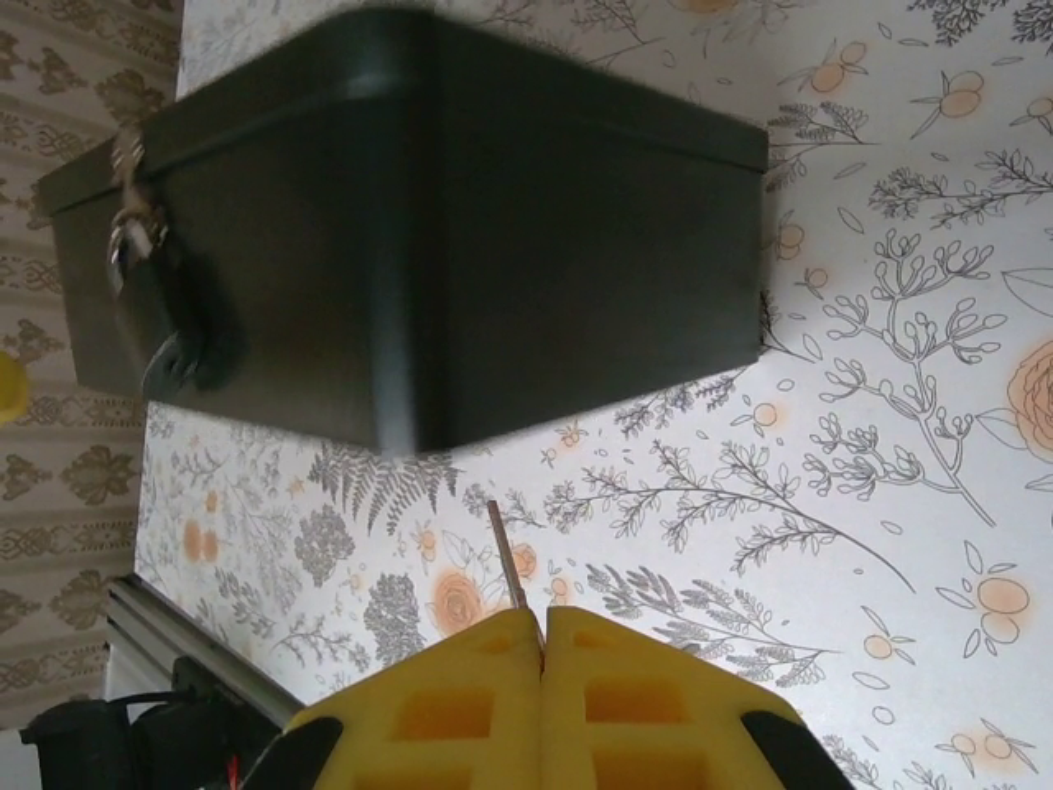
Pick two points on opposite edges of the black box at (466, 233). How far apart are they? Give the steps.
Real size ≈ 18.3 cm
Edge pixels: (168, 220), (759, 246)
Size in pixels = √((759 − 168)² + (246 − 220)²) = 592 px
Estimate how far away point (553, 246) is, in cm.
14.1
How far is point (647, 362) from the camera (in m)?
0.181
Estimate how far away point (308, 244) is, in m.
0.128
